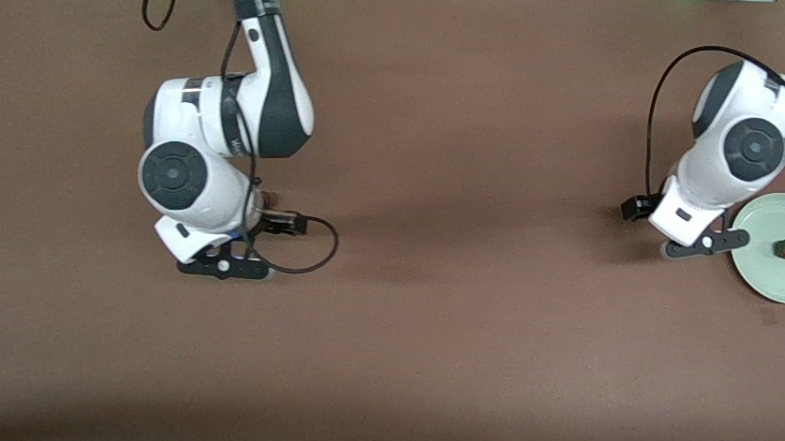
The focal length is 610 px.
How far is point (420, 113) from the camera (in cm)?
116.4
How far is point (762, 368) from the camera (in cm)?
101.4
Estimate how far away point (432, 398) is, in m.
1.00
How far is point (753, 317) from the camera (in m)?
1.04
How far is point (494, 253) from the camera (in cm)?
107.7
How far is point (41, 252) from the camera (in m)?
1.08
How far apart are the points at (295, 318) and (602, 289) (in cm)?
52.8
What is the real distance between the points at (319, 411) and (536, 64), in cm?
74.4
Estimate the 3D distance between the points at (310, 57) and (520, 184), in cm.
48.6
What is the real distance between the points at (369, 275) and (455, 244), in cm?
16.0
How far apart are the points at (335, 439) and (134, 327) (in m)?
0.40
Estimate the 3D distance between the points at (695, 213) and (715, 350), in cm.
35.0
